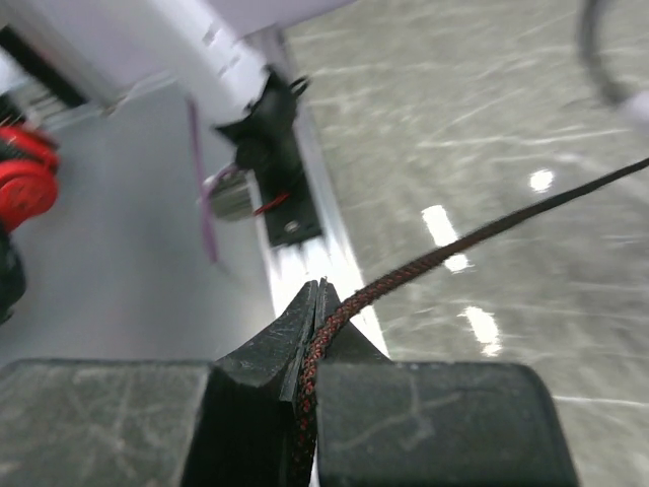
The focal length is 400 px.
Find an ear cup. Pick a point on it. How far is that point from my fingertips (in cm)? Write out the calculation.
Where the fingertips would meet: at (317, 290), depth ≈ 14.9 cm
Ear cup: at (27, 187), depth ≈ 53.6 cm
Forward = object depth − fingertip depth = 53.6 − 14.9 = 38.7 cm
Right of the fingertips ≈ -40.9 cm
Down from the fingertips ≈ -9.2 cm
Distance = √(forward² + right² + down²) = √(38.7² + (-40.9)² + (-9.2)²) = 57.1 cm
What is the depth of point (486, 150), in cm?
47.2
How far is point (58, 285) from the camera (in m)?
0.529
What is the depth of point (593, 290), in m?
0.383
